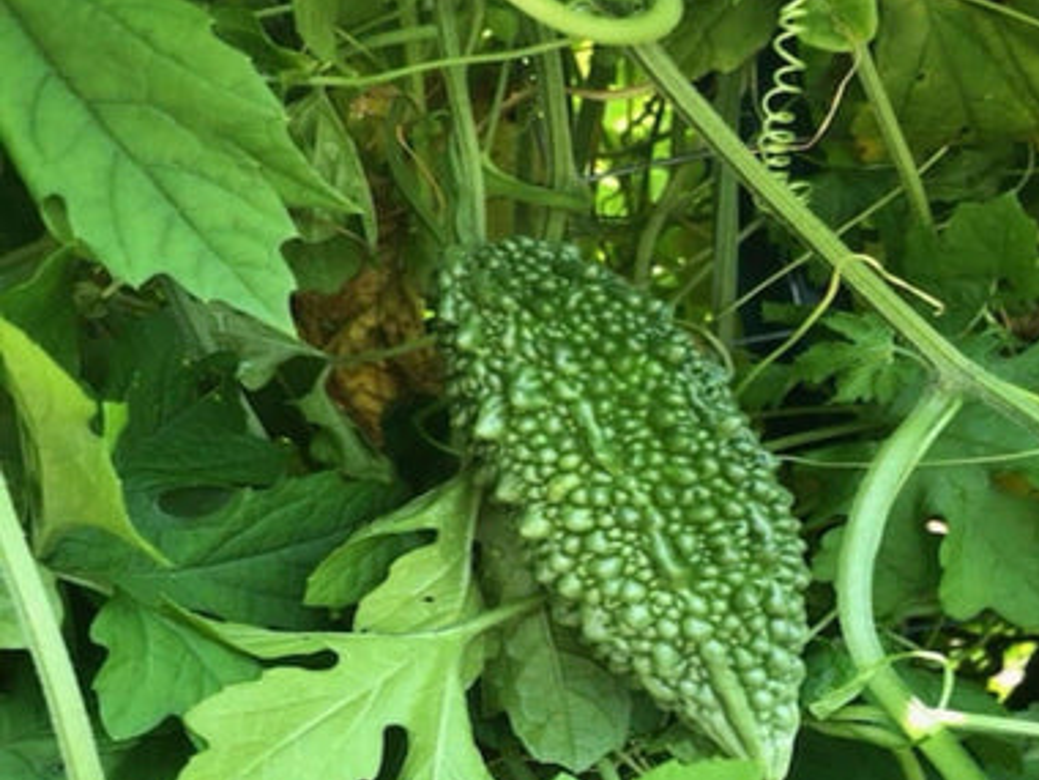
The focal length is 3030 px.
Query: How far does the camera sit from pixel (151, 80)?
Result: ~30.8 inches
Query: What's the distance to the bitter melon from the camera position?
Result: ~33.2 inches
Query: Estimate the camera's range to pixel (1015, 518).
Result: ~36.3 inches
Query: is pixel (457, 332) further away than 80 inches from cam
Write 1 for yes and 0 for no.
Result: 0
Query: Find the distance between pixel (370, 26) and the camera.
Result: ~35.9 inches
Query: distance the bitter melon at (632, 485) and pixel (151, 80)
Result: ~6.8 inches
